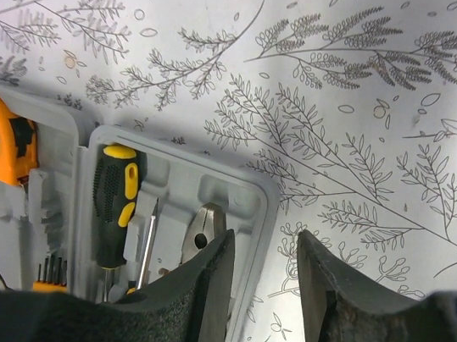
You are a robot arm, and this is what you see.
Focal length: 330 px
Estimate how far the black-and-yellow screwdriver sits to the left or right of the gripper tips. Tell me briefly.
Something like 9.0 cm left.
Robot, how far forward along the approach axis is the black-and-yellow screwdriver from your fingertips? Tell me briefly.
4.9 cm.
Is 30 cm more than the distance from the fingertips to the case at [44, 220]? (Y/N)
Y
